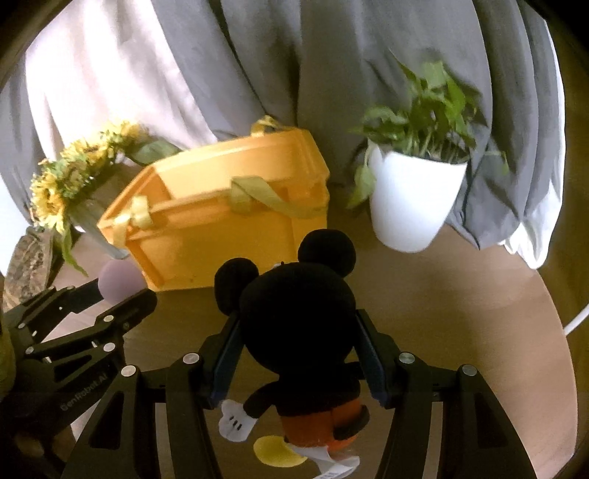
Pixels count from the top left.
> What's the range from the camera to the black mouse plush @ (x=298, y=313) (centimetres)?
~10.3cm.
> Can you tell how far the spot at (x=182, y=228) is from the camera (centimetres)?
~22.8cm.
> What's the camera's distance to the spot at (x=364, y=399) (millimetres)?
~184mm.
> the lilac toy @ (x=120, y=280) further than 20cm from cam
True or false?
False.
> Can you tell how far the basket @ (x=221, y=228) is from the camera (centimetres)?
~23.4cm.
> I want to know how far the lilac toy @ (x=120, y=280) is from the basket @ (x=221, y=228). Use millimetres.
~126mm.
